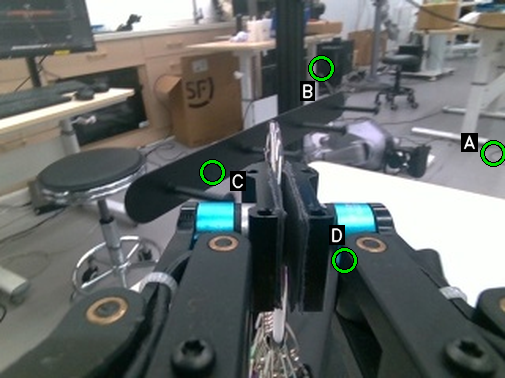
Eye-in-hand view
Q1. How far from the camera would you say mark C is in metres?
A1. 0.20

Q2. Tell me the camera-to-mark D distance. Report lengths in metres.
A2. 0.07

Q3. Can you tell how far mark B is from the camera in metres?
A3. 3.89

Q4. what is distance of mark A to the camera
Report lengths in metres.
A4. 2.18

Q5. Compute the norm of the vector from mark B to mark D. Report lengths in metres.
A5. 4.13

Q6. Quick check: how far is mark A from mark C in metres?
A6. 2.52

